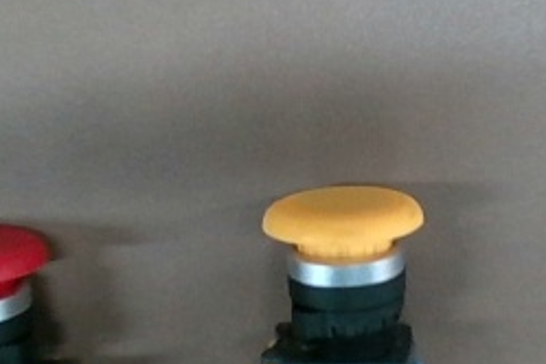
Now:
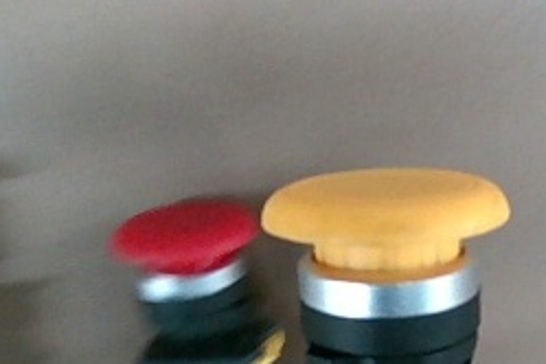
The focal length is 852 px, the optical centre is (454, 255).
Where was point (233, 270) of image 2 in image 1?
[13, 303]
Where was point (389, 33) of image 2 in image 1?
[215, 61]
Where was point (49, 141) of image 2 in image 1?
out of view
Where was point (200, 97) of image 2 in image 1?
[3, 110]
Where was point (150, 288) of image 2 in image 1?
out of view
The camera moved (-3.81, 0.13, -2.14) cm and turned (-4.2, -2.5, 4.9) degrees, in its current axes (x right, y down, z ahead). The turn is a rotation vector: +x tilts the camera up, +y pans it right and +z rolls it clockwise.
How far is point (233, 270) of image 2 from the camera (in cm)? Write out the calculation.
Same point in image 1: (13, 303)
Lens distortion: small
Corrected for the turn = (13, 303) rotated by (4.2, 2.5, -4.9) degrees = (63, 275)
Disparity in x = 63 - 233 = -170 px
Pixels from centre = 63 - 454 = -391 px
Depth = (focal length × move right - pixels from centre × move ahead) / disparity = (852 × (-3.81) - (-391) × (-2.14)) / (-170) = (-3246.12 - 836.74) / (-170) = -4082.86 / (-170) = 24.0 cm
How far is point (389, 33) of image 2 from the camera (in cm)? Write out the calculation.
Same point in image 1: (215, 61)
Lens distortion: small
Corrected for the turn = (215, 61) rotated by (4.2, 2.5, -4.9) degrees = (232, 17)
Disparity in x = 232 - 389 = -157 px
Pixels from centre = 232 - 454 = -222 px
Depth = (focal length × move right - pixels from centre × move ahead) / disparity = (852 × (-3.81) - (-222) × (-2.14)) / (-157) = (-3246.12 - 475.08) / (-157) = -3721.2 / (-157) = 23.7 cm
